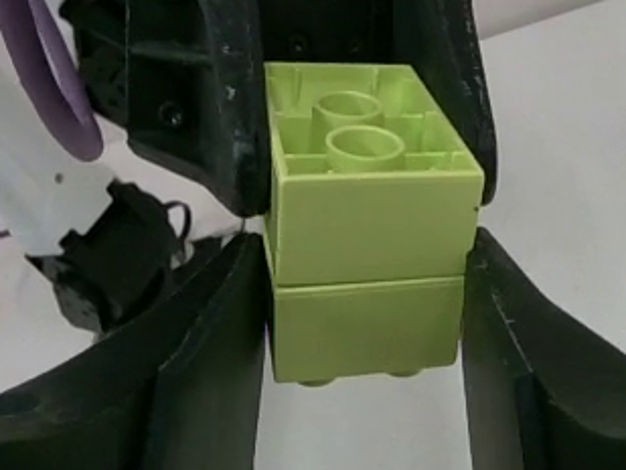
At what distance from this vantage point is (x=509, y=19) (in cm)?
76.0

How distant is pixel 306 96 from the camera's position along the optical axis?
0.143 m

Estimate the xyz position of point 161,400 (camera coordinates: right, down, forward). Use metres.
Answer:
(-0.014, 0.016, 0.080)

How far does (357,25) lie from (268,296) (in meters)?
0.095

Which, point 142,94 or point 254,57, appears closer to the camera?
point 254,57

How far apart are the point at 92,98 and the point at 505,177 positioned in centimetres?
37.4

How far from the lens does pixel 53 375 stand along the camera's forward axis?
0.295 feet

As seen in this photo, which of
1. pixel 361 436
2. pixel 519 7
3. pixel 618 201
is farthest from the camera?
pixel 519 7

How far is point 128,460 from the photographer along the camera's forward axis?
0.070 meters

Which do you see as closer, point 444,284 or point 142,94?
point 444,284

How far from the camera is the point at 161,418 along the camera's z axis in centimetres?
7.9

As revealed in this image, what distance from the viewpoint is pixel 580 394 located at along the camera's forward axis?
0.244 feet

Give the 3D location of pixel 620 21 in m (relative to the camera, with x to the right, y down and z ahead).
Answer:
(0.284, -0.196, 0.699)

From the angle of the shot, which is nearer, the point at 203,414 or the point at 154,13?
the point at 203,414

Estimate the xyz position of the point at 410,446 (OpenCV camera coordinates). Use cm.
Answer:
(6.1, 12.9, 50.4)

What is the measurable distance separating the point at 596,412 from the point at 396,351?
6.8cm

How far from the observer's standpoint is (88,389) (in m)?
0.083

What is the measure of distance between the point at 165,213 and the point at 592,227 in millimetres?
303

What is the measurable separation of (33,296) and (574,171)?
0.492 m

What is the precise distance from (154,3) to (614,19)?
627mm

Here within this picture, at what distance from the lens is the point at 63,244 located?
0.533 m

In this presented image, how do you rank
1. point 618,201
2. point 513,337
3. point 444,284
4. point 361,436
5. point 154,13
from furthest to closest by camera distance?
point 618,201 → point 361,436 → point 154,13 → point 444,284 → point 513,337

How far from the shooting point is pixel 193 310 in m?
0.106
